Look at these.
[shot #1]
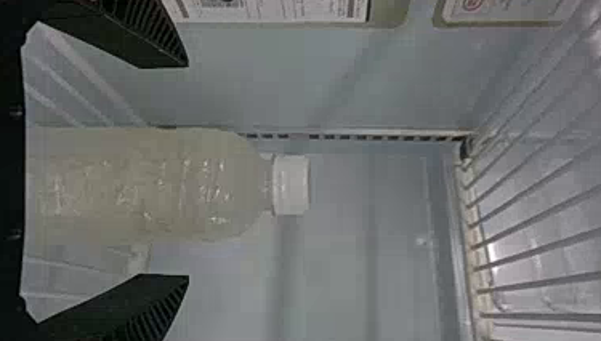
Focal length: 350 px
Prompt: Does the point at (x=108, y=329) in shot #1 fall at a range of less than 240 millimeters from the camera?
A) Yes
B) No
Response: A) Yes

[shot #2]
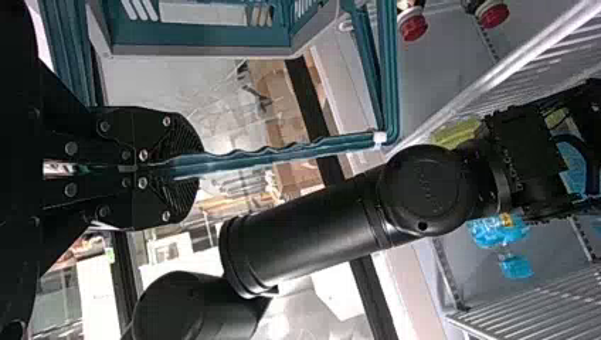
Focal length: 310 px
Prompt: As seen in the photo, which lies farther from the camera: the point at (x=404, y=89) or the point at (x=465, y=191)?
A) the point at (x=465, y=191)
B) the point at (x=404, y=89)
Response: B) the point at (x=404, y=89)

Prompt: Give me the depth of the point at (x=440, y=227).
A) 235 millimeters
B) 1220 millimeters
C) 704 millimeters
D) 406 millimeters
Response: A) 235 millimeters

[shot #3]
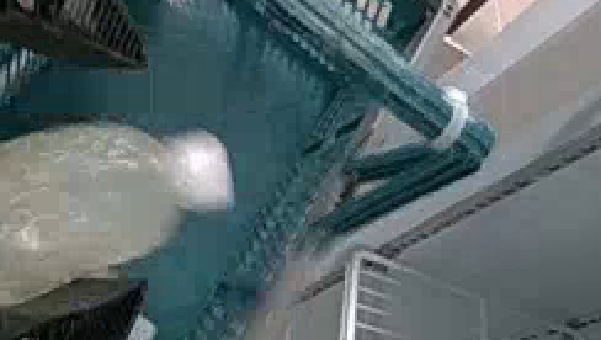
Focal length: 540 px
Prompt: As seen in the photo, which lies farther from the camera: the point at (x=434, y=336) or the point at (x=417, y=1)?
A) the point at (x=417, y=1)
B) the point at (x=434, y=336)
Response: B) the point at (x=434, y=336)

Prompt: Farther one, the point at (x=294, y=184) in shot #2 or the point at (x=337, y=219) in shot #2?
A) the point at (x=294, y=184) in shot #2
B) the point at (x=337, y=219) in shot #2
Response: A) the point at (x=294, y=184) in shot #2

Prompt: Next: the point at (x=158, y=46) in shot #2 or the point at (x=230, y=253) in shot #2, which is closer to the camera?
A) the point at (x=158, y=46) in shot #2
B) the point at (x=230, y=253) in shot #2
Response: B) the point at (x=230, y=253) in shot #2

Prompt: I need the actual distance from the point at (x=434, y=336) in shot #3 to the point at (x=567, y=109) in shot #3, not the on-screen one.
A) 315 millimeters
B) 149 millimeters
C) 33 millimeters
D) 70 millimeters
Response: A) 315 millimeters

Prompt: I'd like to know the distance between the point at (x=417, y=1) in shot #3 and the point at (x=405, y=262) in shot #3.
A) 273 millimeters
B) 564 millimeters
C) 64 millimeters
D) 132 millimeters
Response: A) 273 millimeters

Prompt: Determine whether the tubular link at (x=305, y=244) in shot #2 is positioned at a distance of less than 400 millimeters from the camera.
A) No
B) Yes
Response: B) Yes

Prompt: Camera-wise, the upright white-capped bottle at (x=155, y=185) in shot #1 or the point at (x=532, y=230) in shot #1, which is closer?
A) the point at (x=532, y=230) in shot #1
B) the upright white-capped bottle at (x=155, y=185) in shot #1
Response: B) the upright white-capped bottle at (x=155, y=185) in shot #1

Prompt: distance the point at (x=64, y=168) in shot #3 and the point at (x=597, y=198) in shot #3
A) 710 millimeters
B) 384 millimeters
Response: B) 384 millimeters

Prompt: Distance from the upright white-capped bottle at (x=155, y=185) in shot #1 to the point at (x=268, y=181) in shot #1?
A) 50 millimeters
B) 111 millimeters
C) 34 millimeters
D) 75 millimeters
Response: A) 50 millimeters

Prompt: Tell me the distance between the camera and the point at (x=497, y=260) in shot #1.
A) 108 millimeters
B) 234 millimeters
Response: B) 234 millimeters

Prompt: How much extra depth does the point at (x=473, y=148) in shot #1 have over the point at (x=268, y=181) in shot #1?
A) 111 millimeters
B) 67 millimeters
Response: A) 111 millimeters

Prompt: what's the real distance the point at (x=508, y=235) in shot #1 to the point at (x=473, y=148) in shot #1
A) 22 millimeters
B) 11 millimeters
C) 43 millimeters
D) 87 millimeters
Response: D) 87 millimeters

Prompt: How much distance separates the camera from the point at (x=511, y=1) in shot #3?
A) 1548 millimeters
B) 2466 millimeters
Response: A) 1548 millimeters

